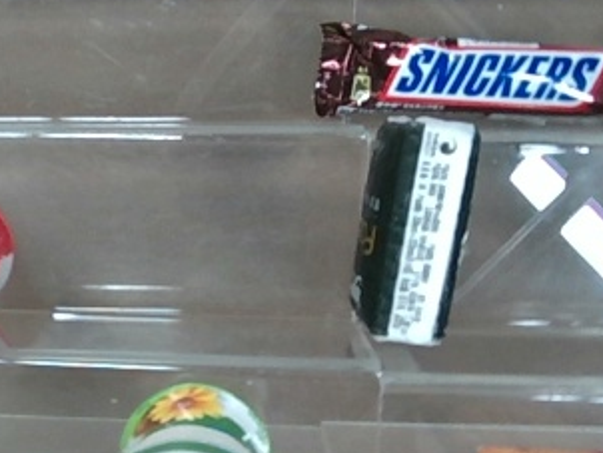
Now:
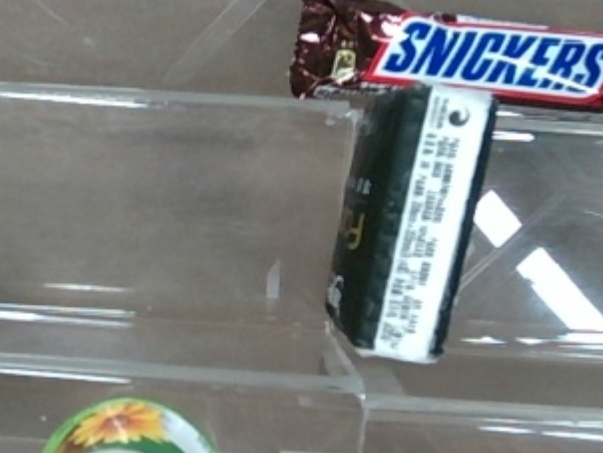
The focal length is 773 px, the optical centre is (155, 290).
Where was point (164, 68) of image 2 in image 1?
[205, 94]
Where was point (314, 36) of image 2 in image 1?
[334, 63]
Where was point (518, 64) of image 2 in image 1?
[513, 79]
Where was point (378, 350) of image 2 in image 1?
[391, 336]
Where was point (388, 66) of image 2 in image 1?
[399, 88]
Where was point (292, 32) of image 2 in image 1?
[315, 61]
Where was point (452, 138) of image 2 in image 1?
[443, 164]
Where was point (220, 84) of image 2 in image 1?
[254, 105]
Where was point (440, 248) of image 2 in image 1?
[438, 252]
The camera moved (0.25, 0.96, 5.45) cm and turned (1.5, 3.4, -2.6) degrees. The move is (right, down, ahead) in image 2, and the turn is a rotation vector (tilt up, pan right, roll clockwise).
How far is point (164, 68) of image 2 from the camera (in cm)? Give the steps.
In image 1: (205, 94)
Lens distortion: small
Without the rotation = (205, 94) rotated by (-1.5, -3.4, 2.6) degrees = (167, 117)
Parallax in y = 117 − 68 = 49 px
Pixels from centre = 117 − 290 = -173 px
Depth = (focal length × move down − pixels from centre × move ahead) ÷ parallax = (773 × 0.96 − (-173) × 5.45) ÷ 49 = (742.08 − (-942.85)) ÷ 49 = 1684.93 ÷ 49 = 34.4 cm
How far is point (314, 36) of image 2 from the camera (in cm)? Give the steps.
In image 1: (334, 63)
Lens distortion: small
Without the rotation = (334, 63) rotated by (-1.5, -3.4, 2.6) degrees = (295, 95)
Parallax in y = 95 − 36 = 59 px
Pixels from centre = 95 − 290 = -195 px
Depth = (focal length × move down − pixels from centre × move ahead) ÷ parallax = (773 × 0.96 − (-195) × 5.45) ÷ 59 = (742.08 − (-1062.75)) ÷ 59 = 1804.83 ÷ 59 = 30.6 cm
